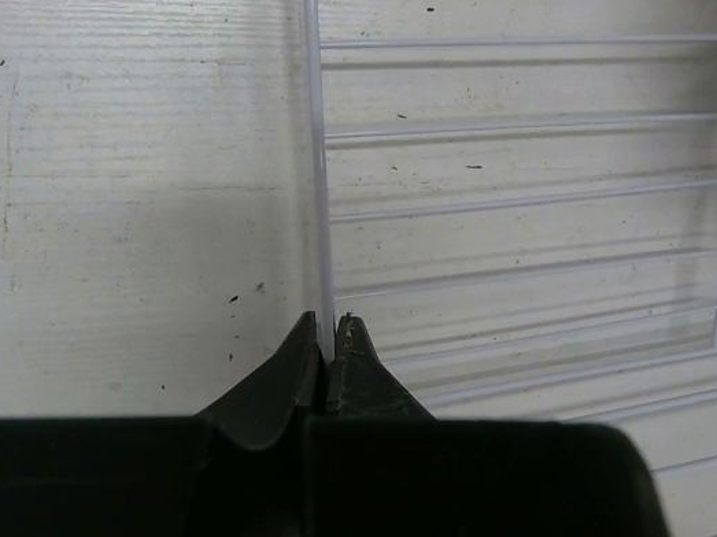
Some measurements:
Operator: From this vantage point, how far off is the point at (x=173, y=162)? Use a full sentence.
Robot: The distance between the camera and the point at (x=173, y=162) comes out to 0.197 m.
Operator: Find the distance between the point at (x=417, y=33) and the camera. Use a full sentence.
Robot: In camera coordinates, the point at (x=417, y=33) has a depth of 0.207 m.
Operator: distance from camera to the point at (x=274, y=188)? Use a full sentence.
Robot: The point at (x=274, y=188) is at a depth of 0.209 m.
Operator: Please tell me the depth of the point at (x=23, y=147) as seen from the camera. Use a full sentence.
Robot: The photo places the point at (x=23, y=147) at a depth of 0.183 m.
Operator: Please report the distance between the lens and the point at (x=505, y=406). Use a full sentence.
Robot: Seen from the camera, the point at (x=505, y=406) lies at a depth of 0.267 m.
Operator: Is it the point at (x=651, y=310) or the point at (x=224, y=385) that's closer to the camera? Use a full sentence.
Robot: For the point at (x=651, y=310) versus the point at (x=224, y=385), closer to the camera is the point at (x=224, y=385).
